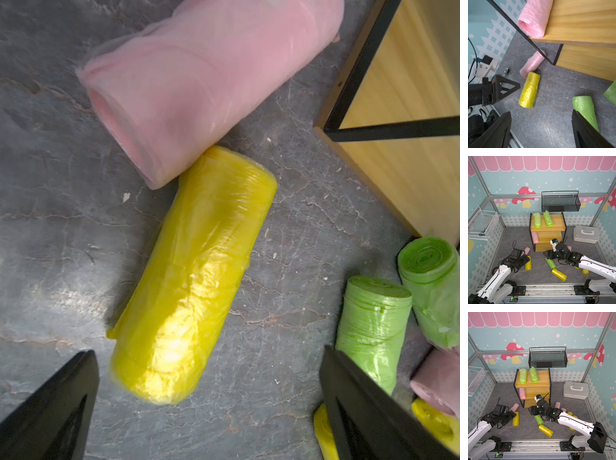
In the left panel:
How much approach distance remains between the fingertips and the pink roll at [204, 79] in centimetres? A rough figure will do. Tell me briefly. Roughly 6 cm ahead of the tips.
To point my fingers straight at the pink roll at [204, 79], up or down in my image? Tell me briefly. Needs to go up.
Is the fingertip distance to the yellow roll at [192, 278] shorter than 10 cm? yes
